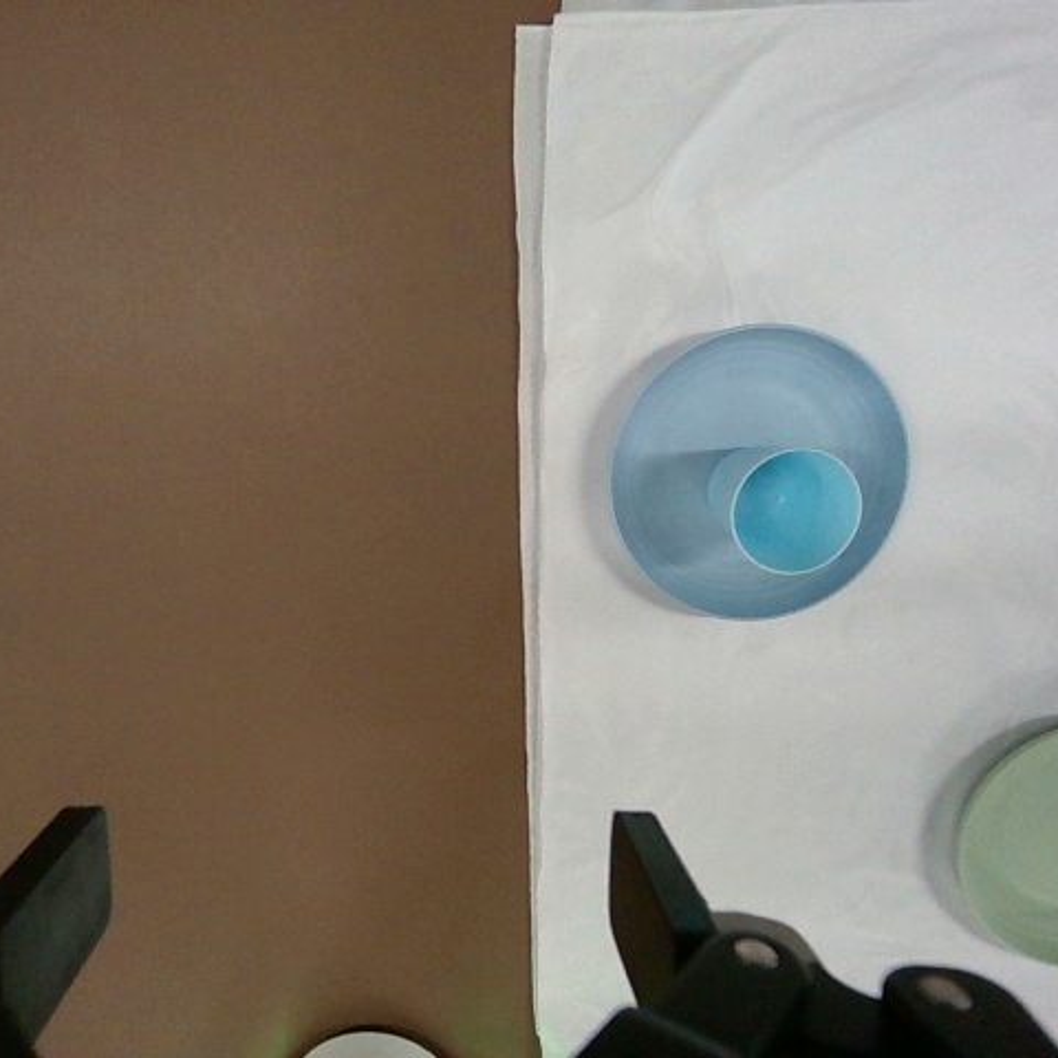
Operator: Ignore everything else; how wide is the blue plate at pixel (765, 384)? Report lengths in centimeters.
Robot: 19.9cm
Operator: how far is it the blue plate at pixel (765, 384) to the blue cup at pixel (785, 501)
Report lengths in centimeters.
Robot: 8.1cm
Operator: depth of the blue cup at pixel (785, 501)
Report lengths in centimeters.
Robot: 55.5cm
